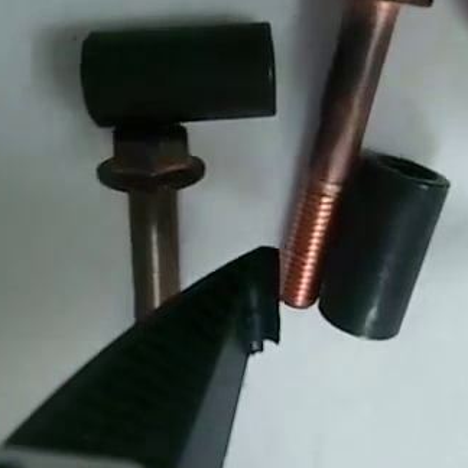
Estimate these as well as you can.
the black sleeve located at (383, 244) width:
1.8 centimetres.
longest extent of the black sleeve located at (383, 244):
3.7 centimetres.
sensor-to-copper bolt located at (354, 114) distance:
12.5 centimetres.
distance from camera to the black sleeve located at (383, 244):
12.8 centimetres.
